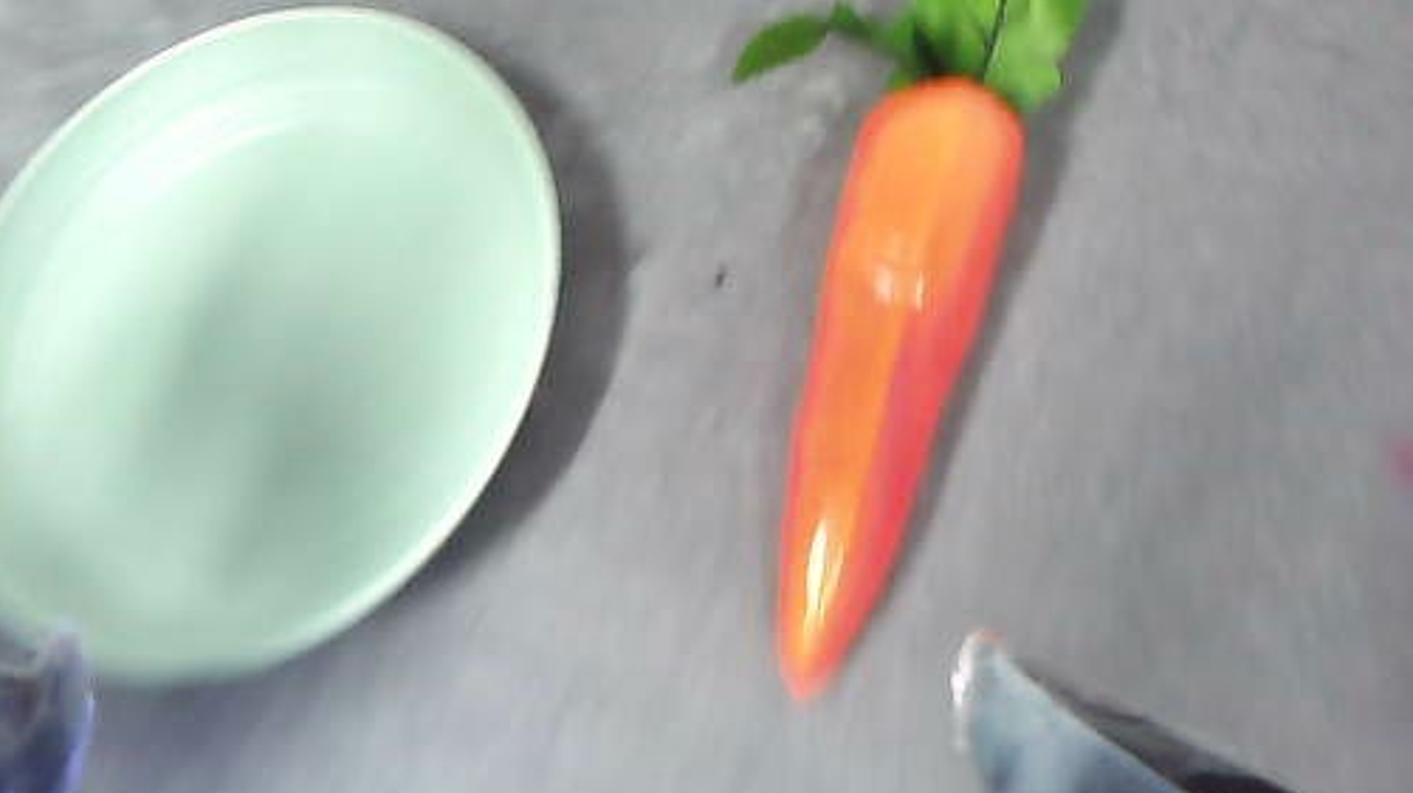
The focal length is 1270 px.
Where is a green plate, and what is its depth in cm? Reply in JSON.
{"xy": [243, 337], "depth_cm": 38.1}
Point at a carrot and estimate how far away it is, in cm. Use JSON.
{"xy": [977, 46], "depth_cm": 30.3}
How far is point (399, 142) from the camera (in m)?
0.38
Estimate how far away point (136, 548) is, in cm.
36.8
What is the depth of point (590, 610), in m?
0.32
